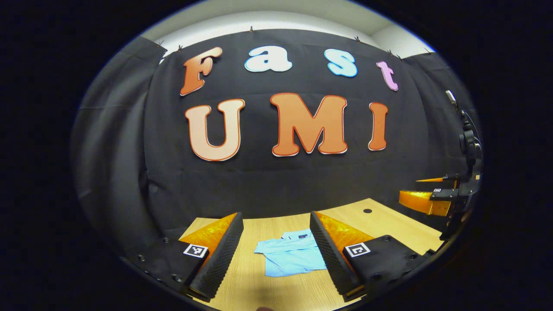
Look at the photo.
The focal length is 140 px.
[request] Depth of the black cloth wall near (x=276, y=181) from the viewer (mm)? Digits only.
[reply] 651
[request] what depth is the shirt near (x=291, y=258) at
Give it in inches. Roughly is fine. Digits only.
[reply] 14
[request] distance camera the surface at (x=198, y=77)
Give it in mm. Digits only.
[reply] 531
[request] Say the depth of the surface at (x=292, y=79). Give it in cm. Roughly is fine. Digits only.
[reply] 57
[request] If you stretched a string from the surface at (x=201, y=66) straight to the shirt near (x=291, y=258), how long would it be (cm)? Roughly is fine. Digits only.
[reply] 109
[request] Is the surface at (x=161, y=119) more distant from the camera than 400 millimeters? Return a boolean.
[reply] True
